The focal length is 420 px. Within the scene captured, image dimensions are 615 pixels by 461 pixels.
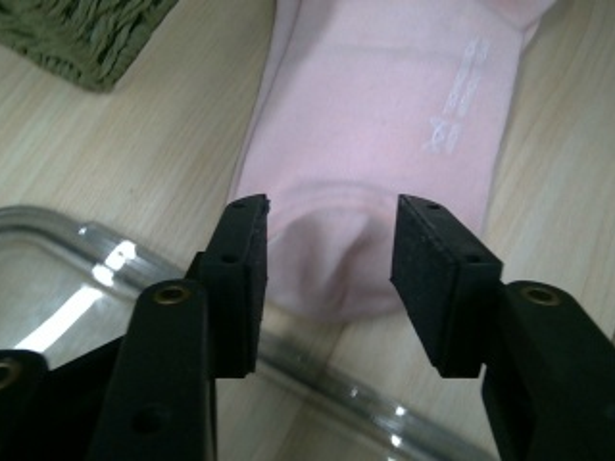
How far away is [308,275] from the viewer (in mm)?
136

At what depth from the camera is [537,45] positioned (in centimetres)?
16.0

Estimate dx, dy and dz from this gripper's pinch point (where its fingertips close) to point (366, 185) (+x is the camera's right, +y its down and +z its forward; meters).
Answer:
(0.011, -0.017, 0.027)

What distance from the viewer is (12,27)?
0.429 feet

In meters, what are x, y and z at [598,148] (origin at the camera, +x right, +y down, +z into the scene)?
(0.105, -0.030, 0.151)

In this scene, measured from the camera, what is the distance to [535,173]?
14.8 cm

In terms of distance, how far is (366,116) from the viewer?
146 millimetres

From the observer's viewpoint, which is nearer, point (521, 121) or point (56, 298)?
point (56, 298)

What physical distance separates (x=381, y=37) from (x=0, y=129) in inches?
5.49

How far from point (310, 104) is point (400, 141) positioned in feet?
0.11

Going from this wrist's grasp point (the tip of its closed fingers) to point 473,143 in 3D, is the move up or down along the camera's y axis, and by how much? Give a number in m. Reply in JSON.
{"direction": "up", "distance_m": 0.033}

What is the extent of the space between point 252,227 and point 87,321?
7.8 cm

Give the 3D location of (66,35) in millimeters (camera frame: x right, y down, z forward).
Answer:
(-70, -57, 120)

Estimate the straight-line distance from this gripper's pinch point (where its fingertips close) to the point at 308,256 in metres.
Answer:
0.03

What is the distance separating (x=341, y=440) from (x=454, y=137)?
107mm

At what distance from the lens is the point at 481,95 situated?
0.497ft

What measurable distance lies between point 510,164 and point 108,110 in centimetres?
14.4

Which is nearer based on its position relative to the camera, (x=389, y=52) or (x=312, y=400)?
(x=312, y=400)

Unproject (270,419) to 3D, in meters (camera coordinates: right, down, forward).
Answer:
(-0.011, 0.057, 0.126)

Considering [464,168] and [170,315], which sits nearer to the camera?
[170,315]

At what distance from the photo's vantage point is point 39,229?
5.34 inches

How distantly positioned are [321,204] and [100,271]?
0.07 metres

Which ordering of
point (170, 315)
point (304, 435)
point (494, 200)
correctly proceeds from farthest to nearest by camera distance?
point (494, 200) → point (304, 435) → point (170, 315)

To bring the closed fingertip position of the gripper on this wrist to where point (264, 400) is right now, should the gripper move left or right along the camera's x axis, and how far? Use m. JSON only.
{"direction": "left", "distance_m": 0.022}

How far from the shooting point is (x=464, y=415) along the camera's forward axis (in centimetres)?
12.8

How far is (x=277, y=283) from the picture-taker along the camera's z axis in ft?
0.44

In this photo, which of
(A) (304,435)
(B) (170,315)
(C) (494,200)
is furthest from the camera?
(C) (494,200)
